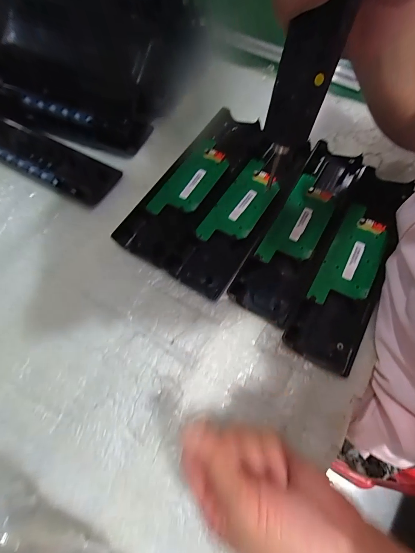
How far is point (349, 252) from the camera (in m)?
0.31
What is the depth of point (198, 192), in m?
0.35
